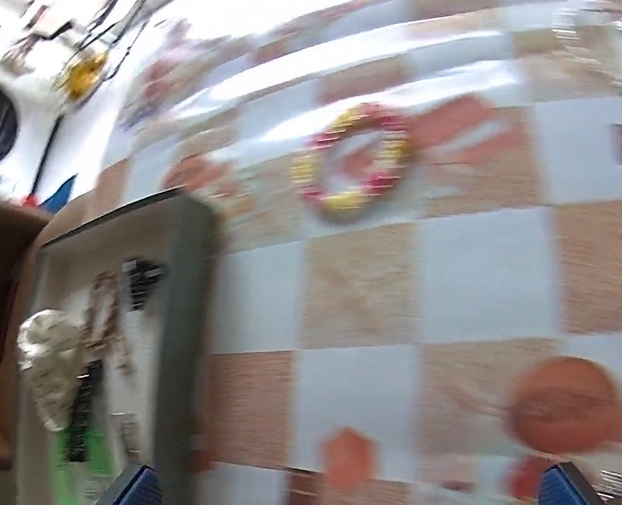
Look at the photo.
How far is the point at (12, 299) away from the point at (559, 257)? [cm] 90.4 centimetres
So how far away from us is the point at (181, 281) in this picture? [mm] 265 millimetres
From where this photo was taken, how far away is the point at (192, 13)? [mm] 452 millimetres
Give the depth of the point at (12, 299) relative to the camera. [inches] 29.4 inches
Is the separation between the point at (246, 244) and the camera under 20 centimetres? no
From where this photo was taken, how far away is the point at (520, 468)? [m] 0.157 metres
